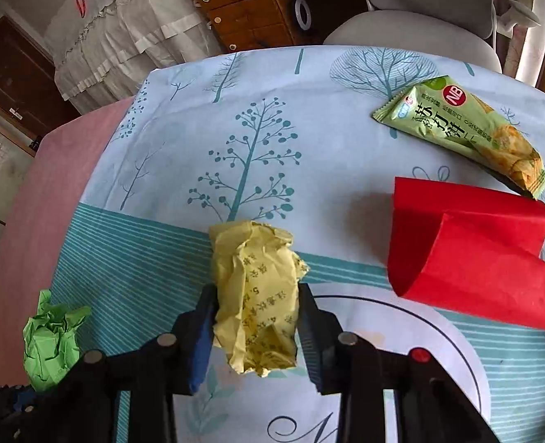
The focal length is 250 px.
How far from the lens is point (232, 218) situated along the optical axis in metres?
0.160

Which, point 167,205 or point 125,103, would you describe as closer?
point 167,205

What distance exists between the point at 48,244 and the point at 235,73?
698mm

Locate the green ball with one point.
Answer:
(54,338)

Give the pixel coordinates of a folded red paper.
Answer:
[473, 256]

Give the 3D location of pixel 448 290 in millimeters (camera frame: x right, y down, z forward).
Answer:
(64, 24, 72)

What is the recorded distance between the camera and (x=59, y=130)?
3.056ft

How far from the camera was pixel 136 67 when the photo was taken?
1.049 m

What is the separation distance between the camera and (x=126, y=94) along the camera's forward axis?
1227mm

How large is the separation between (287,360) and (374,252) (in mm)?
69

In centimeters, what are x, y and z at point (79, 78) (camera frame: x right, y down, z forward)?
(-131.9, -101.8, 115.3)

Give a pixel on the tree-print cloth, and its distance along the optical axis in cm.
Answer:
[255, 128], 18.8 cm

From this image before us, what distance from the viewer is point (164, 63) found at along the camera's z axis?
1.015 meters

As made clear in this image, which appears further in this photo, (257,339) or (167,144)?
(167,144)

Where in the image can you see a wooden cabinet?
(247, 5)

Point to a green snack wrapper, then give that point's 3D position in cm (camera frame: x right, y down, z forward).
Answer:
(460, 133), at (12.1, -5.6, 12.0)

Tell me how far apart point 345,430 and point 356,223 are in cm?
10.6

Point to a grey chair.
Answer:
(419,26)

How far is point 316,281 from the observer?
128 mm

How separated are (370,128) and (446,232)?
0.108m

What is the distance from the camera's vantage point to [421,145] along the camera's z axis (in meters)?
0.138

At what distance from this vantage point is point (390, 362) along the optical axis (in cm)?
6.8
